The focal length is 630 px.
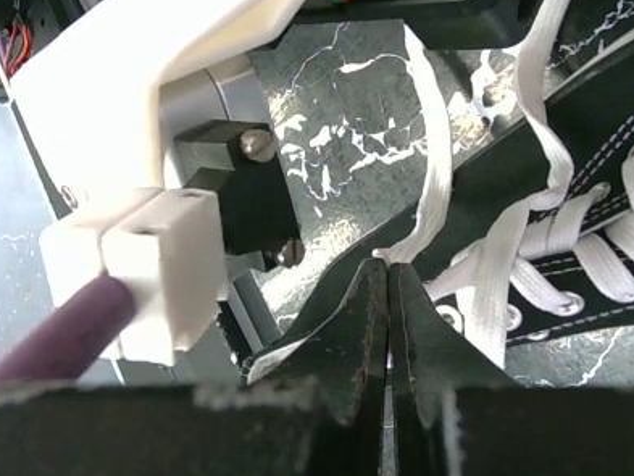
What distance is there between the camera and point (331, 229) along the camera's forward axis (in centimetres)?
30.4

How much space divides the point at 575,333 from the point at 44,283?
17.85 inches

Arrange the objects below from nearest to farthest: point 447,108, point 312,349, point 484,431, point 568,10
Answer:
point 484,431, point 312,349, point 568,10, point 447,108

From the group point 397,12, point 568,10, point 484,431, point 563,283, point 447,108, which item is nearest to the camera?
point 484,431

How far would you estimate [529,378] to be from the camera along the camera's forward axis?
242 millimetres

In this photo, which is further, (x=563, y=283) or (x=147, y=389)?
(x=563, y=283)

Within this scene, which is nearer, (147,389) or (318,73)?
(147,389)

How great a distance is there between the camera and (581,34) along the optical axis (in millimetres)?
204

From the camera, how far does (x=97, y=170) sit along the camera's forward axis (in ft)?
0.394

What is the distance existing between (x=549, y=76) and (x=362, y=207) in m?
0.105

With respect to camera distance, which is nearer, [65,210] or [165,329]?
[165,329]

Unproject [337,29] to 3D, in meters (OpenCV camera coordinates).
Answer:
(0.010, -0.094, 0.281)

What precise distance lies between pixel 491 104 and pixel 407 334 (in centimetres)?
16.1

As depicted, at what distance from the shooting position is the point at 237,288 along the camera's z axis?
1.200 ft

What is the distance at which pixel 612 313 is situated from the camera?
0.530 feet

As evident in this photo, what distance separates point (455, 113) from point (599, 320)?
10.9 centimetres

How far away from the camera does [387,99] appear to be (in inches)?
10.52

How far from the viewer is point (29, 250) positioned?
539 millimetres

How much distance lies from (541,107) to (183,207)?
0.128 meters

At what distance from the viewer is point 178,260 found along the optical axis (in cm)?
10.7

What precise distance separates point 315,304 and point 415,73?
0.100 meters

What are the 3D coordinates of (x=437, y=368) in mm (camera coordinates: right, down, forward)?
(16, 17, 83)

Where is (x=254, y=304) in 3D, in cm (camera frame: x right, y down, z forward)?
(-3.3, 3.6, 35.6)
